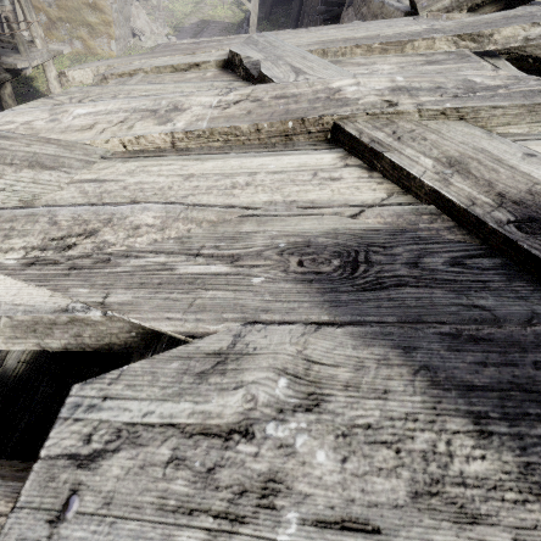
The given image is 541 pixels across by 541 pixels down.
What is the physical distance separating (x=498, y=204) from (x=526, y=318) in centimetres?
39

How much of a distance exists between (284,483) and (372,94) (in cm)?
163

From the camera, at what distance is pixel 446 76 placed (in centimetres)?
188

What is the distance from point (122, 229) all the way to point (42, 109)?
1.39 metres

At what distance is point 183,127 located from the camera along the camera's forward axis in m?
1.71

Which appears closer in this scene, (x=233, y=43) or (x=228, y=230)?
(x=228, y=230)

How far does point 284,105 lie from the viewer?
1757 millimetres

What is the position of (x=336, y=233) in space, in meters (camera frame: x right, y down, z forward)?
(0.19, -0.11, 1.18)

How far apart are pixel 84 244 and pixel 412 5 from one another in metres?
4.49

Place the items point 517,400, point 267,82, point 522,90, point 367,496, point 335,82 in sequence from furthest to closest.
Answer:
1. point 267,82
2. point 335,82
3. point 522,90
4. point 517,400
5. point 367,496

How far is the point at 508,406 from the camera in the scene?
0.72 metres

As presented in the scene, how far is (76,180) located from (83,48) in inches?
975

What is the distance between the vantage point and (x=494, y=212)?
44.2 inches

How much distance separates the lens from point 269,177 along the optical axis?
1477 mm

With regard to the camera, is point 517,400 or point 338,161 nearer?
point 517,400

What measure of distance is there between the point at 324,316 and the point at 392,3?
5380 mm

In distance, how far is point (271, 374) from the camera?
79 centimetres

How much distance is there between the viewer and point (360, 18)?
6447mm

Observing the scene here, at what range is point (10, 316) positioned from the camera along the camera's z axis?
40.0 inches

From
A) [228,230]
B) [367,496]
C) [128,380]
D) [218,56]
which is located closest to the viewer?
[367,496]

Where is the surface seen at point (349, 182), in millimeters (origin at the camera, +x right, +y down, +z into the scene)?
(277, -320, 1415)

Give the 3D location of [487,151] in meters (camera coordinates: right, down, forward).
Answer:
(0.75, -0.41, 1.40)

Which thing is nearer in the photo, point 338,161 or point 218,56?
point 338,161
